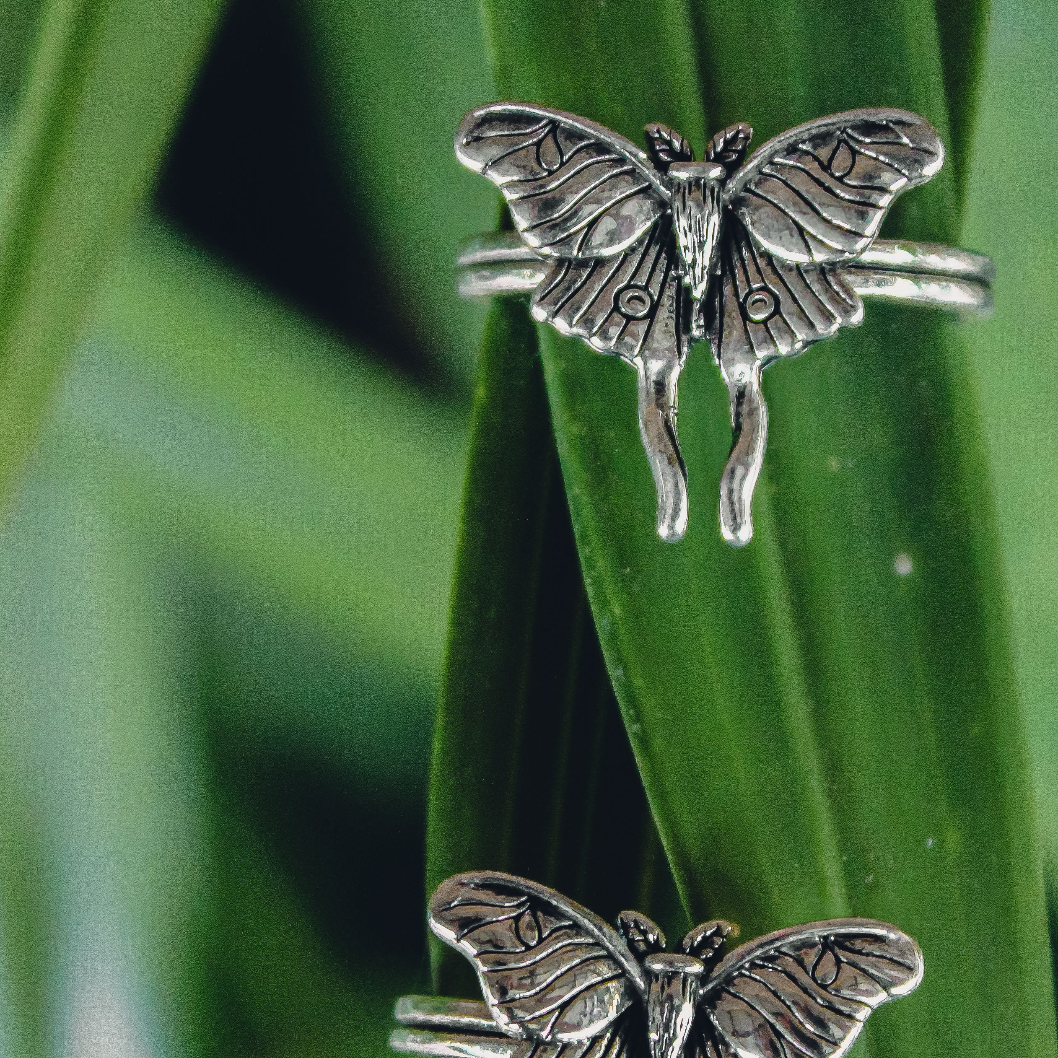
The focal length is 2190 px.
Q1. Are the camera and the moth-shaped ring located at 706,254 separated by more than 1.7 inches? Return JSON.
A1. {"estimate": true}

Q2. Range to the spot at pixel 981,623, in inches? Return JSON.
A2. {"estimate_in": 3.4}

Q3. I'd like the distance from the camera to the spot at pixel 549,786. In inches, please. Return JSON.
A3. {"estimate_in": 3.6}

